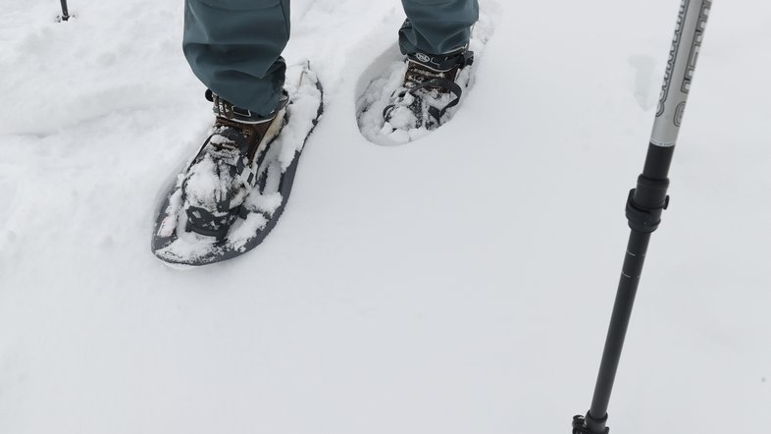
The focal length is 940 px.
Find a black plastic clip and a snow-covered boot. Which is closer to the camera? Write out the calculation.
Black plastic clip: pixel (646, 204), depth ~ 87.4 cm
Snow-covered boot: pixel (227, 165), depth ~ 138.6 cm
Comparison: 87.4 < 138.6
Answer: black plastic clip
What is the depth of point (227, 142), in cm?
140.5
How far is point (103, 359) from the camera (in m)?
1.265
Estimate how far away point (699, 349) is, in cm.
114.8
